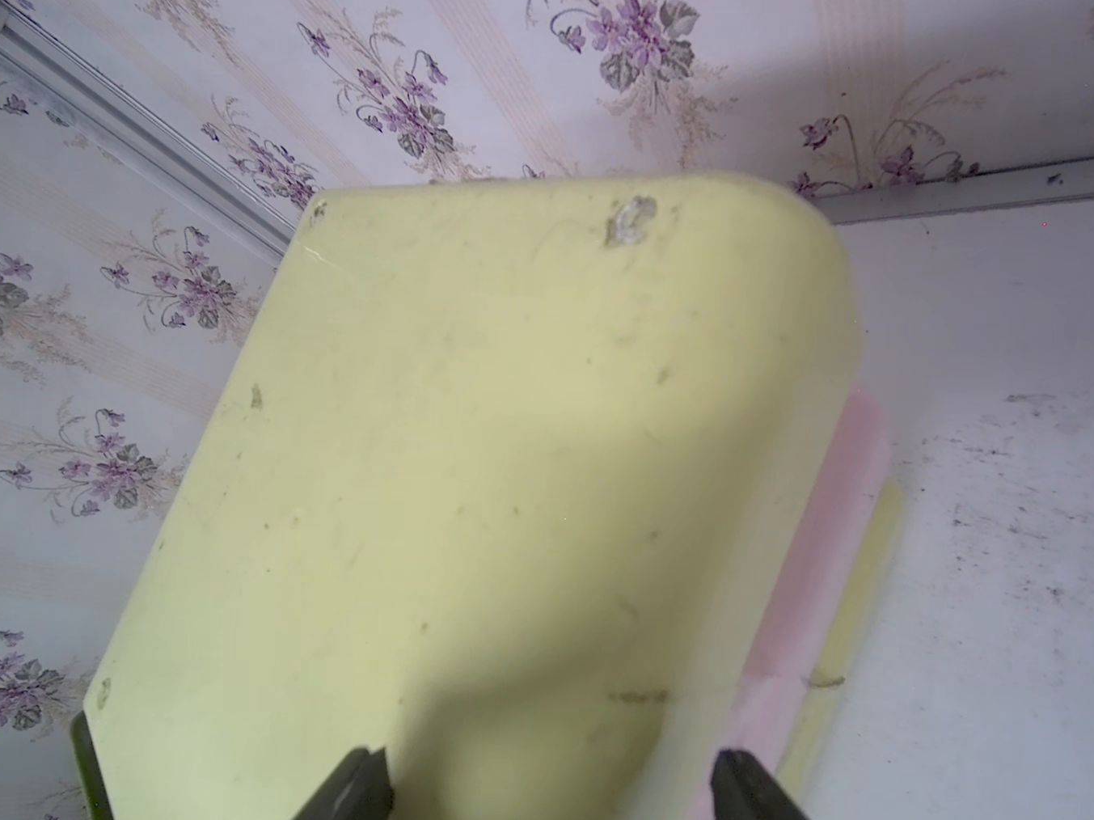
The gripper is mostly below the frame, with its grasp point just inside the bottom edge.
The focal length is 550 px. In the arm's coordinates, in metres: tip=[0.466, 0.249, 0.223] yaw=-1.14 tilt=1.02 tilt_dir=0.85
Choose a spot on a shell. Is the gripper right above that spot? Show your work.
Shell: at (472, 492)
Going straight down, the gripper lands at: (542, 779)
Gap right in the picture ≈ -0.009 m
Gap up in the picture ≈ 0.048 m
Picture right, in the arm's axes = (cos(yaw), sin(yaw)) = (cos(-1.14), sin(-1.14)) = (0.418, -0.909)
Picture up, in the arm's axes = (-sin(yaw), cos(yaw)) = (0.909, 0.418)
Move = gap right × picture right + gap up × picture up = -0.009 × (0.418, -0.909) + 0.048 × (0.909, 0.418) = (0.040, 0.028) m
Goal = tip + move = (0.466, 0.249) + (0.040, 0.028) = (0.506, 0.277) m
Distance to move = √(0.040² + 0.028²) = 0.049 m
Lined up (within 0.02 m)? 0.049 ≥ 0.02, so no
